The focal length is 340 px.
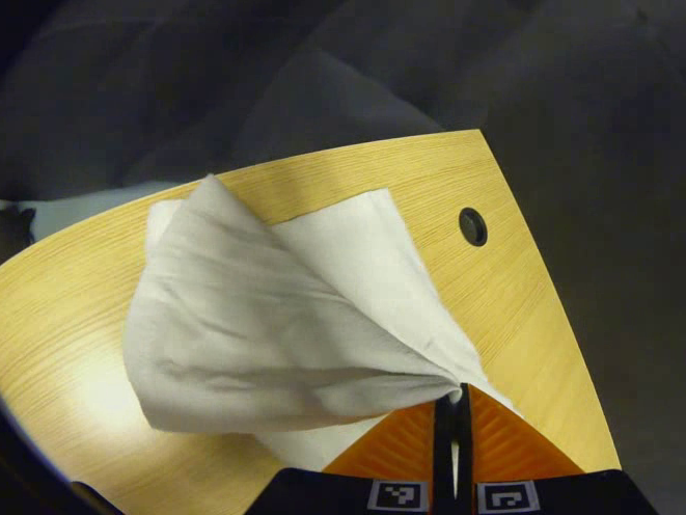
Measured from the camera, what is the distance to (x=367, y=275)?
0.308 meters

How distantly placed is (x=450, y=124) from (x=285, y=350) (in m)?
0.488

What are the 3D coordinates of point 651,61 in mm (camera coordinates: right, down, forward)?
(354, -290, 206)

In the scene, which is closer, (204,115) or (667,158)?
(667,158)

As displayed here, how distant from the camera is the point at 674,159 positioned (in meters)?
0.247

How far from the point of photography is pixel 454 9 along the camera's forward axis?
319mm

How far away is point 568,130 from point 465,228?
230mm

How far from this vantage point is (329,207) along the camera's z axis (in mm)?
316

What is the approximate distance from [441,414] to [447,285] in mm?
287

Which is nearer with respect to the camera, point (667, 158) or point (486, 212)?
point (667, 158)

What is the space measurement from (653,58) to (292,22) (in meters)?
0.496

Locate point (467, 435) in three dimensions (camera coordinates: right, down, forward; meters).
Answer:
(0.037, 0.071, 0.094)

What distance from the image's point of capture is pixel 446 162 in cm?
44.9

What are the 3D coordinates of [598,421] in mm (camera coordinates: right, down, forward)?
(516, 434, 488)

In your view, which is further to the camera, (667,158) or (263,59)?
(263,59)

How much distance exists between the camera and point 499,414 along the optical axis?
104mm

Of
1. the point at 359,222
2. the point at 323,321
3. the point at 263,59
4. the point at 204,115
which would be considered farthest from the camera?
the point at 204,115

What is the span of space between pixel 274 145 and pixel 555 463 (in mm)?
655

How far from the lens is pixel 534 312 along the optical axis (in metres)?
0.462

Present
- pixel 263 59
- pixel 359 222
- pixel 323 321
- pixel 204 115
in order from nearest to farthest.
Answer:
1. pixel 323 321
2. pixel 359 222
3. pixel 263 59
4. pixel 204 115

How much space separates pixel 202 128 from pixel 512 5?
58.5 cm

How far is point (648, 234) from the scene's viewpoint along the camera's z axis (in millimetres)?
322

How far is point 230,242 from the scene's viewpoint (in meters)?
0.243
